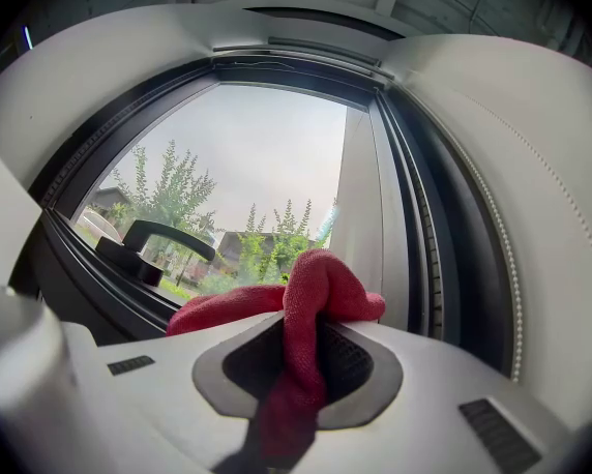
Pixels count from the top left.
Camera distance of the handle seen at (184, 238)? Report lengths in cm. 14.6 centimeters
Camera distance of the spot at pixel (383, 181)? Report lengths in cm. 25.6 centimeters
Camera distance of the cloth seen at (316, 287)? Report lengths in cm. 9.5 centimeters
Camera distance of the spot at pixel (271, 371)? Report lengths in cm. 7.4 centimeters
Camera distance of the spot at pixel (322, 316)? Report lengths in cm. 9.3 centimeters
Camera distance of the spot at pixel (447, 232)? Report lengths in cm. 13.1 centimeters
